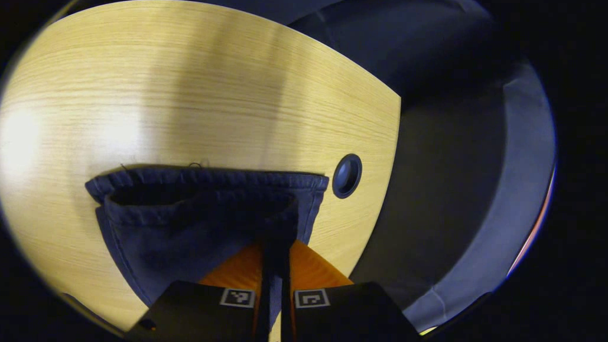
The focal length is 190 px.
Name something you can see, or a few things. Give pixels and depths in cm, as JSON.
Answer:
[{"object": "wooden table", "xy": [172, 82], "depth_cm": 9.5}]

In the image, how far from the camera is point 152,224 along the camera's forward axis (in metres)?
0.10

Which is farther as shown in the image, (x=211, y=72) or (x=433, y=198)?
(x=433, y=198)

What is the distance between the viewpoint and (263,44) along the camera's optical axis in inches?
5.03

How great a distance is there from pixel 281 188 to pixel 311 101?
0.332 feet

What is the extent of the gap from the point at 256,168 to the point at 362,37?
35.3 centimetres

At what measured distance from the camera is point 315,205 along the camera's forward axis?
209 mm

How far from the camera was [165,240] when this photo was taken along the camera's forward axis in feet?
0.34

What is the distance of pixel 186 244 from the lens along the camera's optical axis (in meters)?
0.12

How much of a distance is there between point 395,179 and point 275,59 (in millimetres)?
287

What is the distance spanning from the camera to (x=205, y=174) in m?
0.12

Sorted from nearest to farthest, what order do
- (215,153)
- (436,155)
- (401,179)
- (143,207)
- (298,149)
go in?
(143,207) → (215,153) → (298,149) → (436,155) → (401,179)

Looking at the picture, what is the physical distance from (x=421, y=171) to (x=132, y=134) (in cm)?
35.9

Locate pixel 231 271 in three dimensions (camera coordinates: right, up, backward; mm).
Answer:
(-40, -68, -90)

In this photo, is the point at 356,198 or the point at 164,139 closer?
the point at 164,139

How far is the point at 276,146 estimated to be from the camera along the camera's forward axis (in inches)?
6.54

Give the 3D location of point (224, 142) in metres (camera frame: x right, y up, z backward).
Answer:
(-0.061, 0.025, -0.135)

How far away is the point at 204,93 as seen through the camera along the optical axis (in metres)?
0.11
